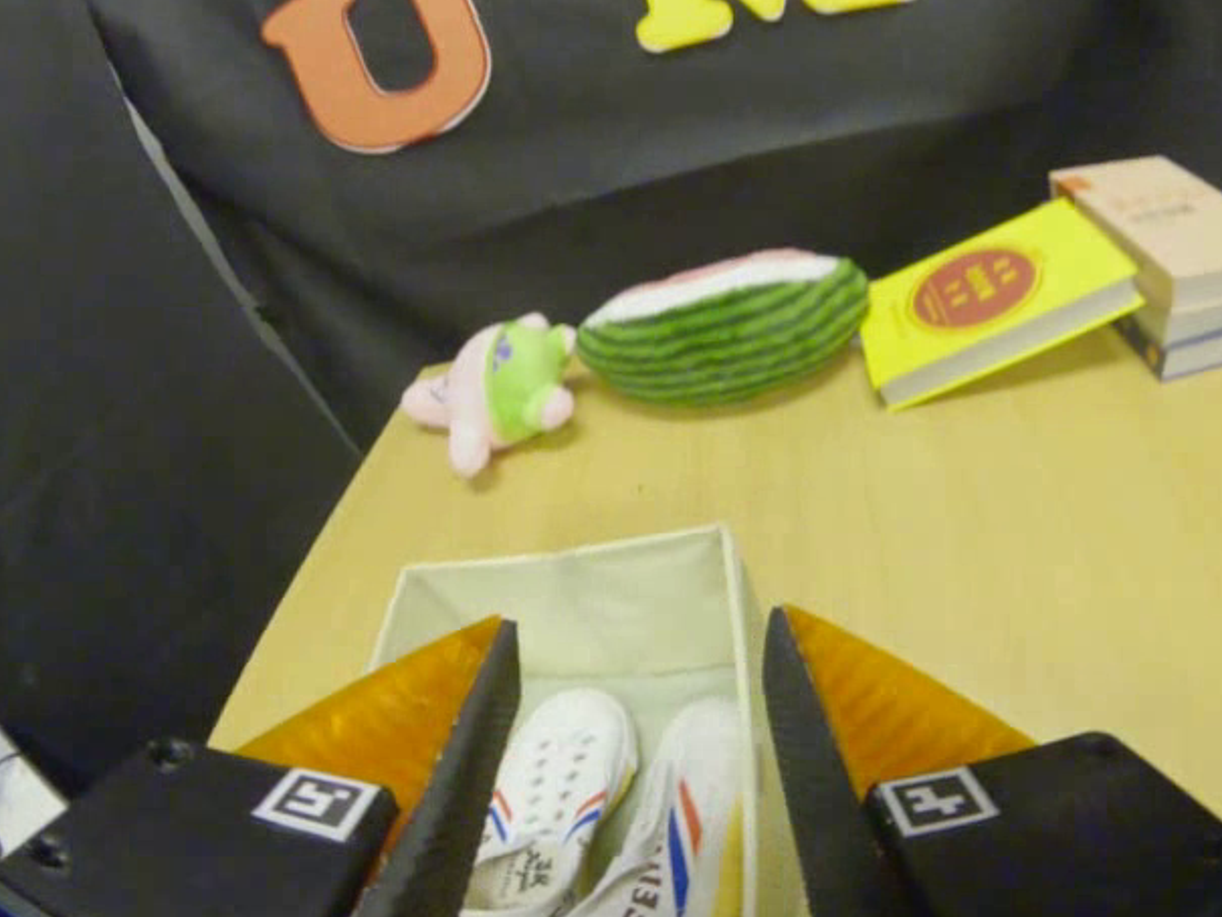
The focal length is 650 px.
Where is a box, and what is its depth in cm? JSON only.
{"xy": [627, 610], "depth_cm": 33.9}
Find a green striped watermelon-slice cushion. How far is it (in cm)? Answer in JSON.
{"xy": [716, 332], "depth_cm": 57.5}
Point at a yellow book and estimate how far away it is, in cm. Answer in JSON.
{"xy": [1012, 291], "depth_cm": 52.6}
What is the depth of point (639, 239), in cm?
79.7
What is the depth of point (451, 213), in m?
0.79
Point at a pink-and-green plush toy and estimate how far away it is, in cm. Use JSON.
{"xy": [501, 398], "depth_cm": 62.6}
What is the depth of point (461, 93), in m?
0.70
